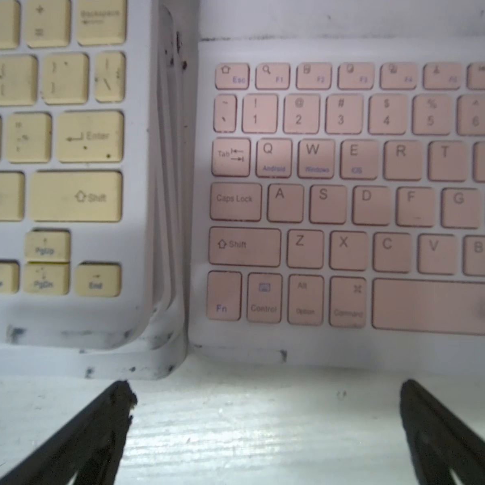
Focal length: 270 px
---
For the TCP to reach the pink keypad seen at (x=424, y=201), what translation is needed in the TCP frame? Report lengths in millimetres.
Right 64 mm; up 51 mm; forward 44 mm.
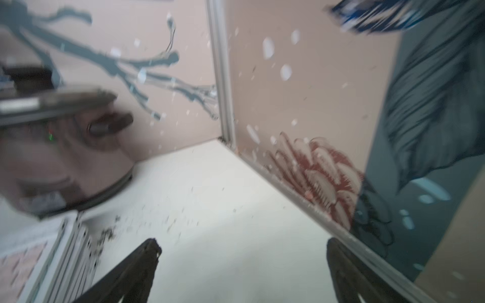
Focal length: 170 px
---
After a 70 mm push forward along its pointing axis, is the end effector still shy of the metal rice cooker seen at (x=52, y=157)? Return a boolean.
True
